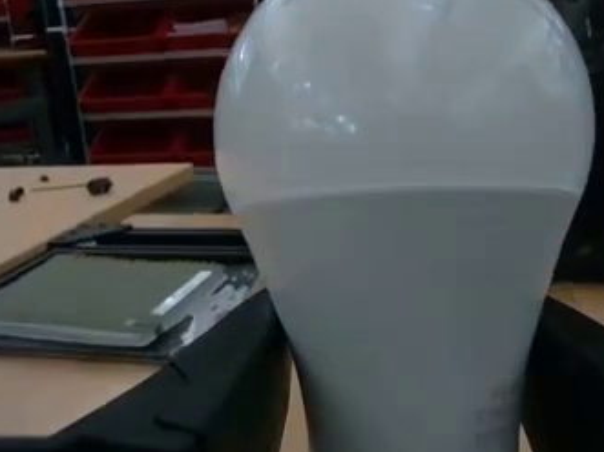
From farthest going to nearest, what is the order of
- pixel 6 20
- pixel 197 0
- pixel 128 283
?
pixel 6 20 → pixel 197 0 → pixel 128 283

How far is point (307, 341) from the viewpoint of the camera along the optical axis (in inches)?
3.35

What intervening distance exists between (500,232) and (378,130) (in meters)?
0.021

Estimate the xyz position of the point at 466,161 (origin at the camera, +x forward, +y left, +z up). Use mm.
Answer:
(70, -20, 8)

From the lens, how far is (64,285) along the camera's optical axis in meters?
0.503

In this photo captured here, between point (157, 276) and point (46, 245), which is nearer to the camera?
point (157, 276)

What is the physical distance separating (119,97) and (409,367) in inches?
145.58

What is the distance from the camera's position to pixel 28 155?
3.788 m

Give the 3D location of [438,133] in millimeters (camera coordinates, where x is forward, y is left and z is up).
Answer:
(69, -16, 11)

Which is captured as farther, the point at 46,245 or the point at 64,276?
the point at 46,245

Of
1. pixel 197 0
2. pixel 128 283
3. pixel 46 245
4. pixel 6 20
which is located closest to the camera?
pixel 128 283

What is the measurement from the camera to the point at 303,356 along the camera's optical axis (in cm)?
8.7

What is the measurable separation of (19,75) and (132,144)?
0.871 m

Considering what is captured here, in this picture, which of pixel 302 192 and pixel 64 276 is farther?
pixel 64 276

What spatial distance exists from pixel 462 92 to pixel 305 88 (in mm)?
19

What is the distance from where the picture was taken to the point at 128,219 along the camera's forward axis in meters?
0.753

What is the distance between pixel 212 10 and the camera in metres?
3.303

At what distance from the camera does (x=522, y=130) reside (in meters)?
0.071

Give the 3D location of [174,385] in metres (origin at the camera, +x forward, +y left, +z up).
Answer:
(0.070, 0.015, -0.019)

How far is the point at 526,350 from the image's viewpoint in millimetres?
86

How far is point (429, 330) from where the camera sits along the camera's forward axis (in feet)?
0.251

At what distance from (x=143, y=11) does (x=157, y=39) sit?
217 millimetres

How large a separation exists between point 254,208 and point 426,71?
0.096ft
